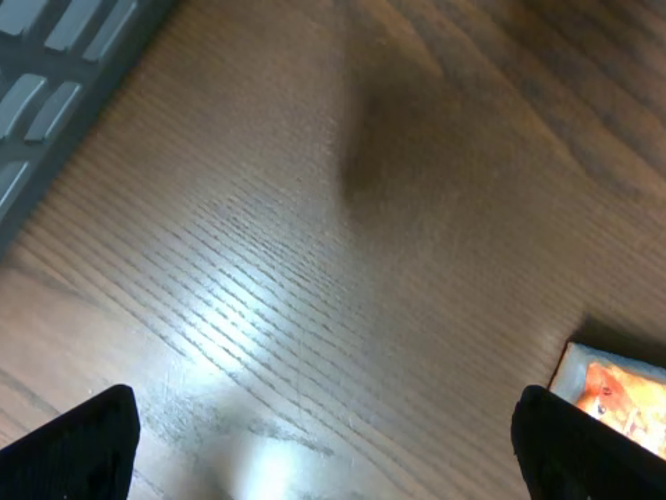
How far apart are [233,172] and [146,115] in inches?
1.90

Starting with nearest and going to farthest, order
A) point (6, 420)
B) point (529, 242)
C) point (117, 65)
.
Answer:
point (117, 65), point (529, 242), point (6, 420)

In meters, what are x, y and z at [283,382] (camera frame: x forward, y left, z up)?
(0.229, 0.025, -0.068)

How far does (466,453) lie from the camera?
23.3 centimetres

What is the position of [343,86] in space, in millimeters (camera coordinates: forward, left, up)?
(203, -4, 73)

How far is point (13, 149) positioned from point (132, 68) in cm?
7.2

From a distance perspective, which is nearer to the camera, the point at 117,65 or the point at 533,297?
the point at 117,65

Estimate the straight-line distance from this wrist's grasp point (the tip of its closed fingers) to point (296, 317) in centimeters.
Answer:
12.9

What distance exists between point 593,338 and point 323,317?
0.131m

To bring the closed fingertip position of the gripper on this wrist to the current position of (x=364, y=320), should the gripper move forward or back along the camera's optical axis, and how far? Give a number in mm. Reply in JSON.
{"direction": "forward", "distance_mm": 127}

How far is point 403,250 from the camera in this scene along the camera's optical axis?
0.215m

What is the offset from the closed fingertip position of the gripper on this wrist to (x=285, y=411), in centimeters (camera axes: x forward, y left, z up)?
(13.7, 2.2, -5.0)

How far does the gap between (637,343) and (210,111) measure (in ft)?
0.761

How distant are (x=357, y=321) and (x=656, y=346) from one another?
0.145m

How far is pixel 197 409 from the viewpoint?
0.234 metres

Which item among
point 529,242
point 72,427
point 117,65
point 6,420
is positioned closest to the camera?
point 72,427

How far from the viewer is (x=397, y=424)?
9.10 inches

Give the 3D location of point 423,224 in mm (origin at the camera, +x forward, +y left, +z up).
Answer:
(213, -42, 12)

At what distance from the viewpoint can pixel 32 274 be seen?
22.3cm

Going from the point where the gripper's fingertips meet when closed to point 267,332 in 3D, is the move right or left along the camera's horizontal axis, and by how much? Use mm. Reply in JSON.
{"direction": "left", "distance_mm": 30}

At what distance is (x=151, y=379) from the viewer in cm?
23.2

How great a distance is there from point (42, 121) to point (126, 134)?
0.052 m

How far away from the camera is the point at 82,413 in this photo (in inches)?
3.06

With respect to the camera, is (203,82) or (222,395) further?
(222,395)

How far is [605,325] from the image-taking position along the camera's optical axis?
21.9 cm

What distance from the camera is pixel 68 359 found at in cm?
23.1
